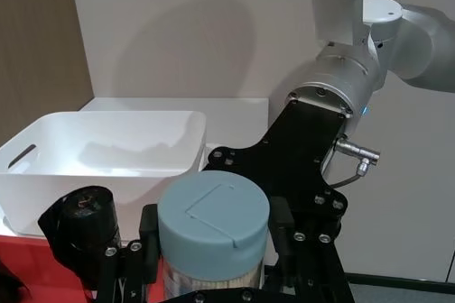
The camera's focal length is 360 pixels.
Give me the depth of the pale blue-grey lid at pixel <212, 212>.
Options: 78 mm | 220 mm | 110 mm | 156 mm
156 mm
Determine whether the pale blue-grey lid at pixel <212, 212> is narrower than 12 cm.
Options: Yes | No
Yes
